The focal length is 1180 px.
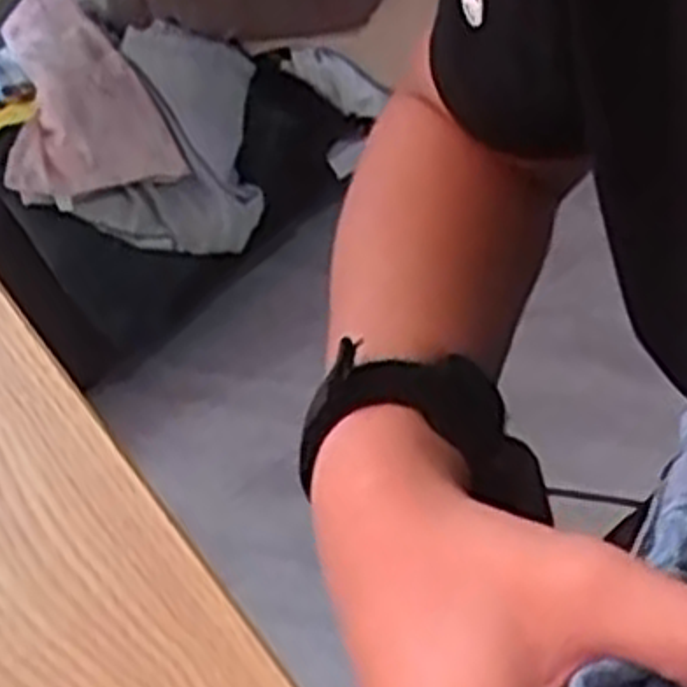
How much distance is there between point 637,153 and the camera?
0.331 meters

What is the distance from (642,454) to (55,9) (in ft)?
2.856

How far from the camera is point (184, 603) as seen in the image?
0.431 meters

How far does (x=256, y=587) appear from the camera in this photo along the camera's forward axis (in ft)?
4.012

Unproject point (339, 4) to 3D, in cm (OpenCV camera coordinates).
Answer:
(-0.5, -40.0, 139.4)

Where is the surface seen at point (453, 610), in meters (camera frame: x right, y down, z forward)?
(0.028, 0.068, 0.298)

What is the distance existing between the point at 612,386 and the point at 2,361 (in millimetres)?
753

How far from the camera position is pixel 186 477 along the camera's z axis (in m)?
1.266

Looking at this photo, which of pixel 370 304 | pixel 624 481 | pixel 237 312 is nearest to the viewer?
pixel 370 304

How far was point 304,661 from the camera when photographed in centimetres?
120.7

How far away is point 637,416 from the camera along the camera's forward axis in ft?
3.785

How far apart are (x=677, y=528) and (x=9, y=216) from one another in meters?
1.031

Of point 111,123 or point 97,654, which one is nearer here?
point 97,654

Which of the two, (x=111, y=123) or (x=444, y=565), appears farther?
(x=111, y=123)

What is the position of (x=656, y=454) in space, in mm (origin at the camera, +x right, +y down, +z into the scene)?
(308, 110, 1161)

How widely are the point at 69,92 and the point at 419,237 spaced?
98.9 centimetres

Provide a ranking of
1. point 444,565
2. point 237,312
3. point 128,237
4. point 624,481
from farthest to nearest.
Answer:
point 237,312 → point 128,237 → point 624,481 → point 444,565

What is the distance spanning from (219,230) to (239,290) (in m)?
0.133

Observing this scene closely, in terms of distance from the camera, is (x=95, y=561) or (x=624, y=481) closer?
(x=95, y=561)

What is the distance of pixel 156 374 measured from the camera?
1.348m

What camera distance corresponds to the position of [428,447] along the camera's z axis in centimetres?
34.3

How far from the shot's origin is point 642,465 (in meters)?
1.160

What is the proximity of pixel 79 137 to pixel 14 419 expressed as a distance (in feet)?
2.680
